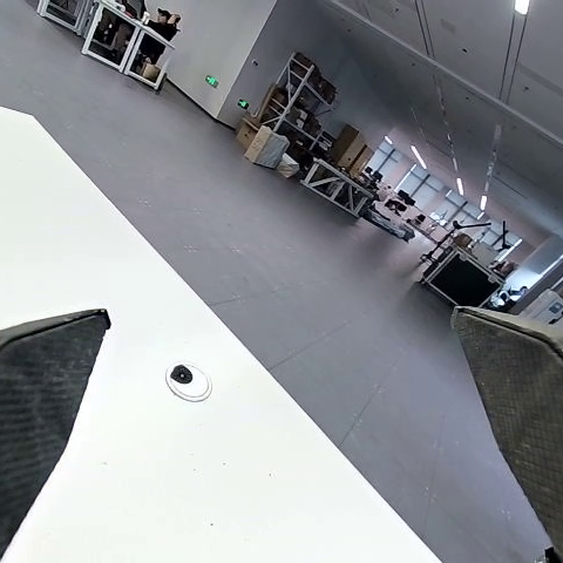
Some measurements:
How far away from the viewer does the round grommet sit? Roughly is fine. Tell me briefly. Estimated at 441 millimetres.
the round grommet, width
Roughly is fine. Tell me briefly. That'd be about 61 millimetres.
